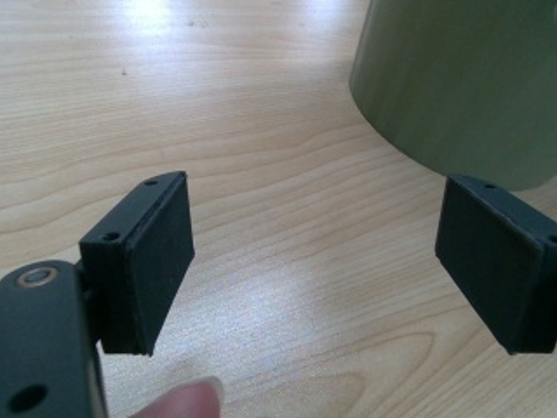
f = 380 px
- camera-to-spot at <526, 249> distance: 7.3 cm.
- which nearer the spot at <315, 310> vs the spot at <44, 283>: The spot at <44, 283>.
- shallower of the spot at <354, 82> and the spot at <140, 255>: The spot at <140, 255>.
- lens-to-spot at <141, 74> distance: 23.5 cm.
